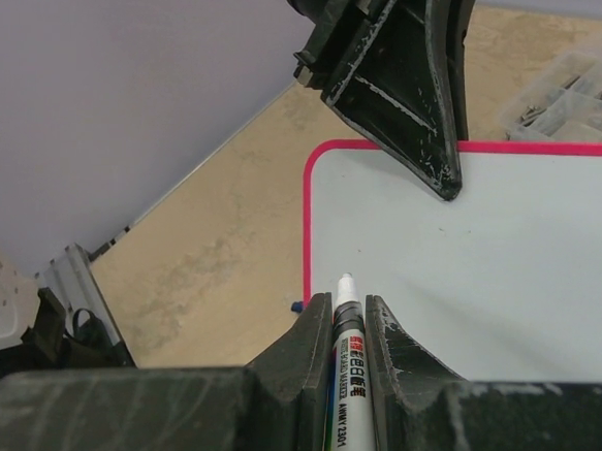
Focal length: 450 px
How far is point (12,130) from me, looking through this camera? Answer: 0.658 m
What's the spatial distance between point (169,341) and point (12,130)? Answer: 0.372 m
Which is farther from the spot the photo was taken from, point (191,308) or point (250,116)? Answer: point (250,116)
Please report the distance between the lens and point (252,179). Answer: 0.668 m
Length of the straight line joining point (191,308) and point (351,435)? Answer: 0.499 m
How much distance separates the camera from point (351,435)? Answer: 0.088 m
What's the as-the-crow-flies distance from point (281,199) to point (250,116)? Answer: 0.287 m
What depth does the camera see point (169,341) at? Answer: 0.549 m
